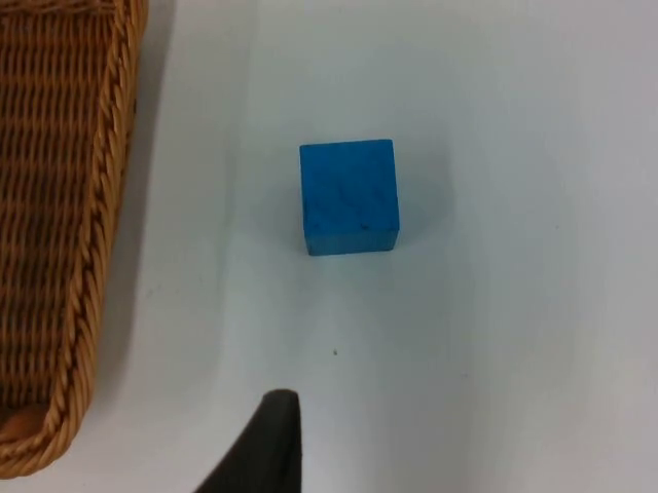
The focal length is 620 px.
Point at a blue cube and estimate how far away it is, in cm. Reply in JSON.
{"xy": [348, 195], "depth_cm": 32.0}
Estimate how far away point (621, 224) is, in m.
0.37
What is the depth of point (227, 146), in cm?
38.4
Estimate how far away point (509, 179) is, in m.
0.37
